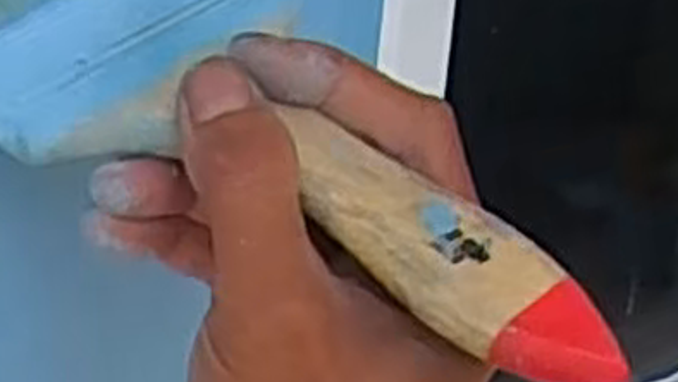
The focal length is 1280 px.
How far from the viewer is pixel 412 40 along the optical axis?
0.52 m

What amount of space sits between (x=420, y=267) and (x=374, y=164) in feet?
0.10

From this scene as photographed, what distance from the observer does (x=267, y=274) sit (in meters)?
0.27

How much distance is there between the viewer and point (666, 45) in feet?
3.18

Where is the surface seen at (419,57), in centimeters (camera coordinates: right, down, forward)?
(3.3, -5.5, 52.2)

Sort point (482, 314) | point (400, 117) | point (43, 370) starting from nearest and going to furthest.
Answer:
1. point (482, 314)
2. point (400, 117)
3. point (43, 370)

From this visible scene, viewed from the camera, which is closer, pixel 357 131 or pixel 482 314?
pixel 482 314

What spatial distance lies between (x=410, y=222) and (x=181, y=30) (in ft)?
0.27

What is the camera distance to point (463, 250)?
271 mm

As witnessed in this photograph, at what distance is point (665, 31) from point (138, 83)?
2.415 feet

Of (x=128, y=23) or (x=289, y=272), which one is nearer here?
(x=289, y=272)

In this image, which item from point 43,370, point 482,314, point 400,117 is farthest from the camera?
point 43,370

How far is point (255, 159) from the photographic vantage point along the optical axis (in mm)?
272

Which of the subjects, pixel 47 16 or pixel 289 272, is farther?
pixel 47 16

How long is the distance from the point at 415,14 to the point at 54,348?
20.8 cm

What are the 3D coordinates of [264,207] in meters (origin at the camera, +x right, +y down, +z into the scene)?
(-0.016, 0.003, 0.268)

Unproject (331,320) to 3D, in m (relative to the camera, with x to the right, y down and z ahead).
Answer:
(-0.002, 0.027, 0.268)

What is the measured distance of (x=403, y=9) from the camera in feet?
1.67

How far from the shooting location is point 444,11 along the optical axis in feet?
1.72

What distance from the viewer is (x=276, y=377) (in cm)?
26.5

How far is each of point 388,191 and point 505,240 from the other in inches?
1.08

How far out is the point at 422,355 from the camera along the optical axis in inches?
10.85
